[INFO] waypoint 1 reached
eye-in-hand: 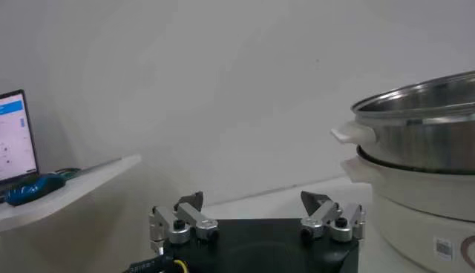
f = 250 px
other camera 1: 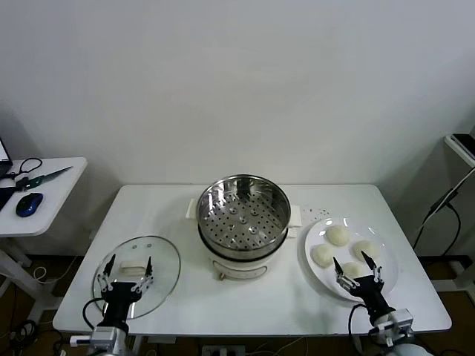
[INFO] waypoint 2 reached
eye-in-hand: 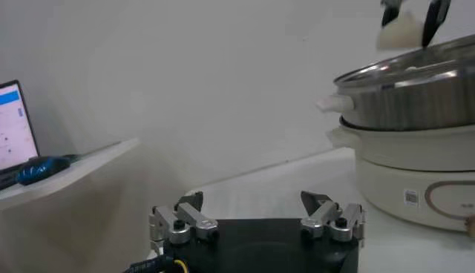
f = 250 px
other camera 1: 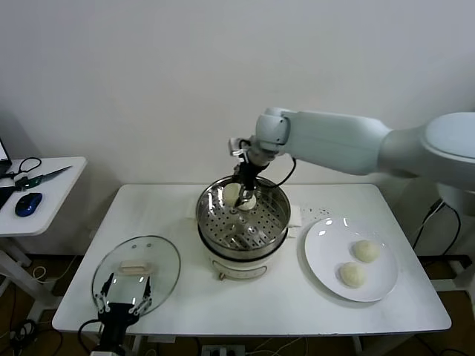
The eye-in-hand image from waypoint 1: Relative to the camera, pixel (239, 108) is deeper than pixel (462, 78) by 25.4 centimeters.
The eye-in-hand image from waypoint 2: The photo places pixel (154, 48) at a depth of 69.8 centimeters.
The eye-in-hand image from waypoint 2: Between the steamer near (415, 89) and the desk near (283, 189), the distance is 36.3 centimeters.
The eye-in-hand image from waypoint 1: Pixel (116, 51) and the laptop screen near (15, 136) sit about 36.6 centimeters from each other.
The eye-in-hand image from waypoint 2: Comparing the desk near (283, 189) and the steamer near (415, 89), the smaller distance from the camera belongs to the steamer.
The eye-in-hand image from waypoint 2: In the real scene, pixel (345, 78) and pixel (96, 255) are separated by 98.4 centimeters, point to point.
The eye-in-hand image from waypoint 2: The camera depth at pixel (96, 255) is 87.7 centimeters.
